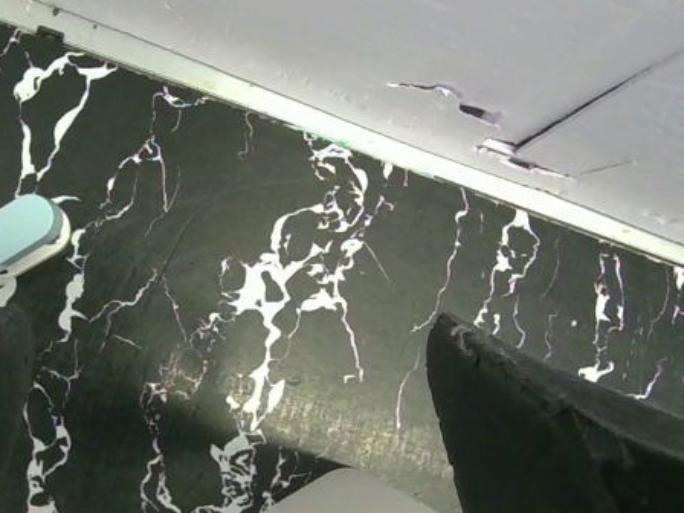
the spot at <267, 223> distance from viewpoint: 35.3 centimeters
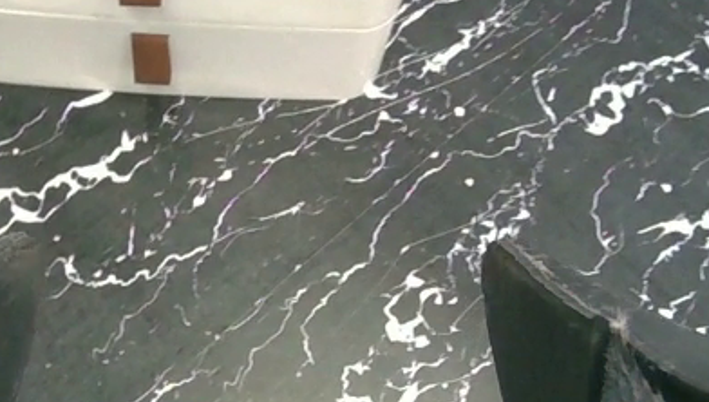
the spot at <565, 60> distance from viewpoint: 53.0 centimeters
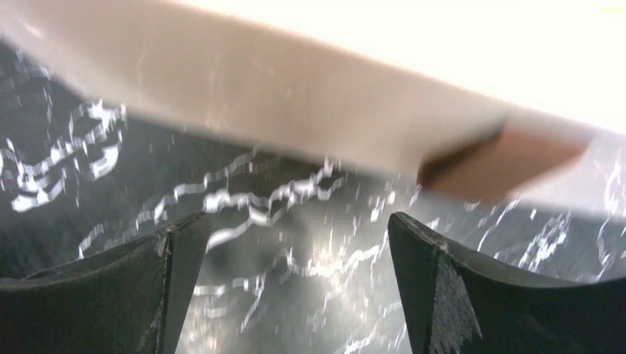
the spot at <155, 198> distance from viewpoint: 24.4 centimeters
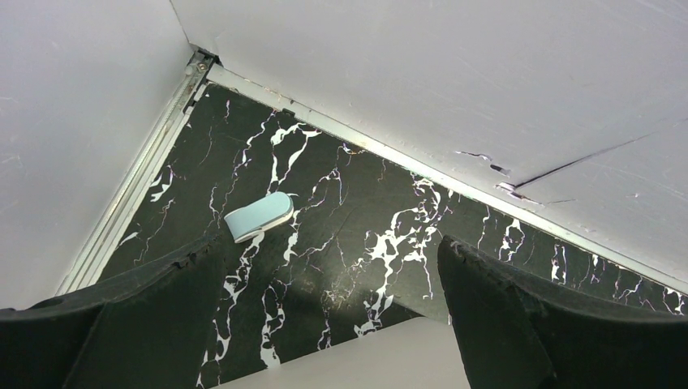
the spot at <26, 227> distance from viewpoint: 26.9 centimeters
